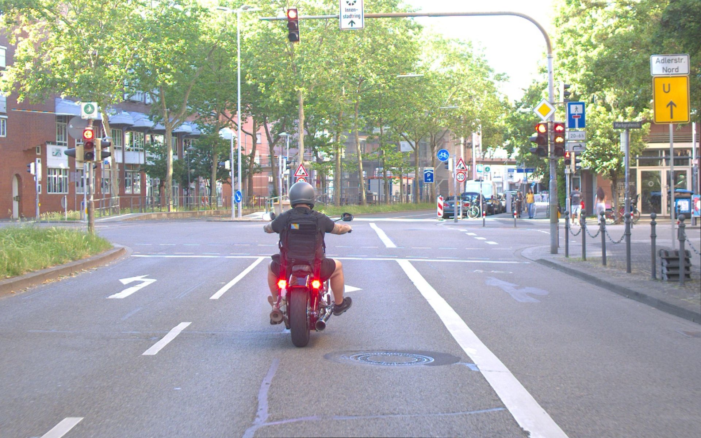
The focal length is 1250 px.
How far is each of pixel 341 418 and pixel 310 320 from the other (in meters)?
3.04

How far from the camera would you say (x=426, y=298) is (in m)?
17.6

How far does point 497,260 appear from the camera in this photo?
2747 cm

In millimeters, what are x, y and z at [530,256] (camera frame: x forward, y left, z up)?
(29162, -4255, -969)

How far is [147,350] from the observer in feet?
39.4

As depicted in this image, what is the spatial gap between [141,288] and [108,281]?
5.57ft

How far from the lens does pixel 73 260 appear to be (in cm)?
2309

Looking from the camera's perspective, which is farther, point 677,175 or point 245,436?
point 677,175

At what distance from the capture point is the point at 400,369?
10.8 meters

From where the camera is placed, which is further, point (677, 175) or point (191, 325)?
point (677, 175)

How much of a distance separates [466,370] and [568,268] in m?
14.2

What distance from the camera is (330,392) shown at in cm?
958

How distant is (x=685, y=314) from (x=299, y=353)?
6267 mm

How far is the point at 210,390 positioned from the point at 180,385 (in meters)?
0.30

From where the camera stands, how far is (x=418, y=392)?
382 inches

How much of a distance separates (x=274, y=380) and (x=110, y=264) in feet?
49.8

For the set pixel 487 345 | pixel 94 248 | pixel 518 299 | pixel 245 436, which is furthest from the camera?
pixel 94 248

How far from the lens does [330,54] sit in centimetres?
6773

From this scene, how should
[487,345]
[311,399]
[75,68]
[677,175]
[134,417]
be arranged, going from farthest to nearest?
1. [75,68]
2. [677,175]
3. [487,345]
4. [311,399]
5. [134,417]

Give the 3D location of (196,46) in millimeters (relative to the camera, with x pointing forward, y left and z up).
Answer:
(74323, 8987, 9932)

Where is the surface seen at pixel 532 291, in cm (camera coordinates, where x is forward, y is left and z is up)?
(1913, -281, -117)

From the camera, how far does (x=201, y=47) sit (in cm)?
7425

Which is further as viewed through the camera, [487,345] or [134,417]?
[487,345]
